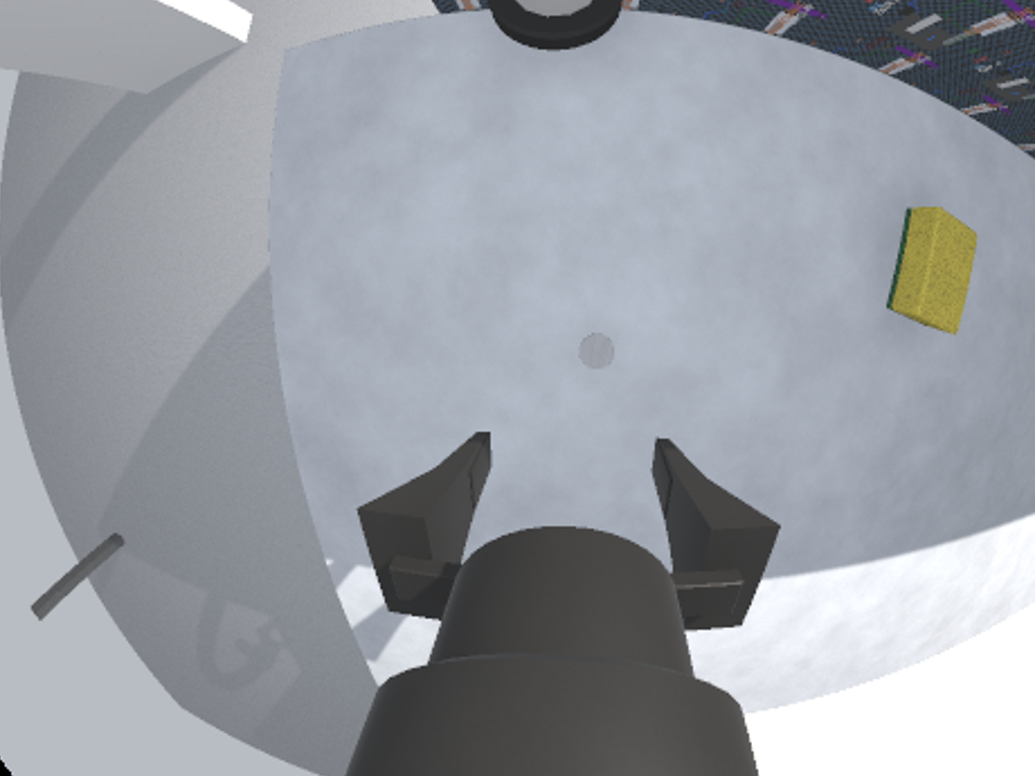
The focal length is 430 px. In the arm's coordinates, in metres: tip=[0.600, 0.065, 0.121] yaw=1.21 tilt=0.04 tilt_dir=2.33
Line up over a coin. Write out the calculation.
Coin: at (597, 352)
Where the gripper would land: (572, 378)
Gap right in the image ≈ 0.015 m
Gap up in the image ≈ 0.020 m
Image right, in the arm's axes = (cos(yaw), sin(yaw)) = (cos(1.21), sin(1.21)) = (0.353, 0.936)
Image up, in the arm's axes = (-sin(yaw), cos(yaw)) = (-0.936, 0.353)
Move = gap right × image right + gap up × image up = 0.015 × (0.353, 0.936) + 0.020 × (-0.936, 0.353) = (-0.013, 0.021) m
New position = tip + move = (0.600, 0.065) + (-0.013, 0.021) = (0.587, 0.086) m
Length of the move = √((-0.013)² + 0.021²) = 0.025 m
Lined up before the move (within 0.02 m)? 0.025 ≥ 0.02, so no
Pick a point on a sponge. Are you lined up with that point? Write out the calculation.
Sponge: at (932, 268)
Where the gripper would land: (572, 378)
Gap right in the image ≈ 0.254 m
Gap up in the image ≈ 0.103 m
Image right, in the arm's axes = (cos(yaw), sin(yaw)) = (cos(1.21), sin(1.21)) = (0.353, 0.936)
Image up, in the arm's axes = (-sin(yaw), cos(yaw)) = (-0.936, 0.353)
Move = gap right × image right + gap up × image up = 0.254 × (0.353, 0.936) + 0.103 × (-0.936, 0.353) = (-0.007, 0.274) m
New position = tip + move = (0.600, 0.065) + (-0.007, 0.274) = (0.593, 0.339) m
Length of the move = √((-0.007)² + 0.274²) = 0.274 m
Lined up (within 0.02 m)? 0.274 ≥ 0.02, so no
